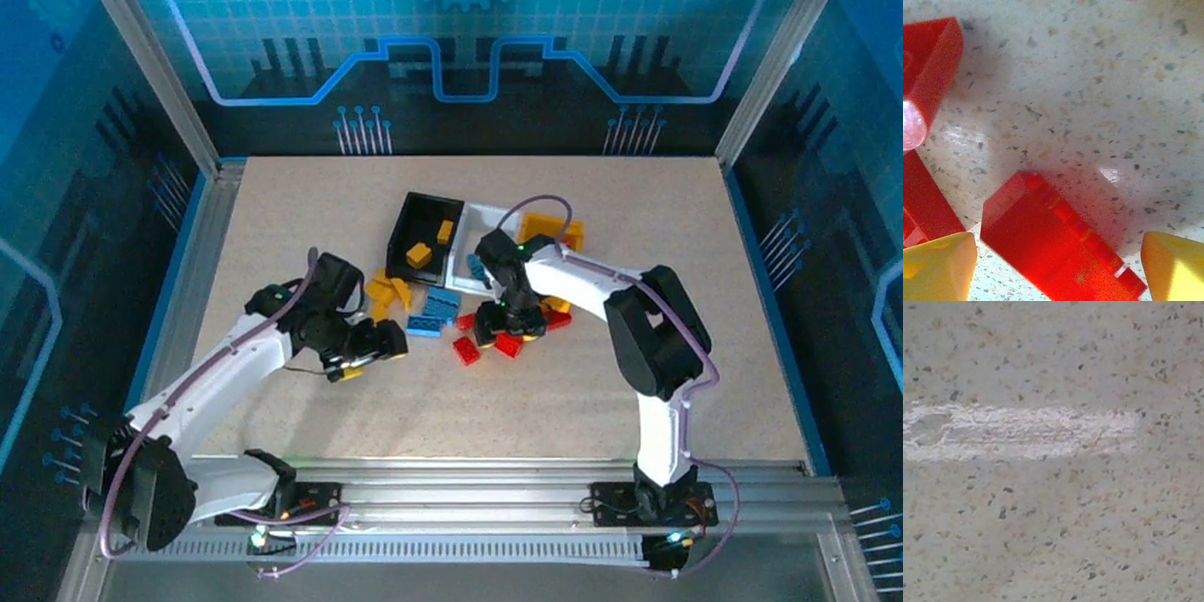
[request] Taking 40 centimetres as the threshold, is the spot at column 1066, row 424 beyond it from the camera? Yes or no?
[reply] no
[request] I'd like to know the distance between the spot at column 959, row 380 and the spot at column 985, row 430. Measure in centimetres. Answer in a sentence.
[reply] The vector from the spot at column 959, row 380 to the spot at column 985, row 430 has a length of 2.2 centimetres.
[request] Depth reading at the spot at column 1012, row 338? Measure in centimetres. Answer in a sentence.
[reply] In this image, the depth of the spot at column 1012, row 338 is roughly 19.0 centimetres.
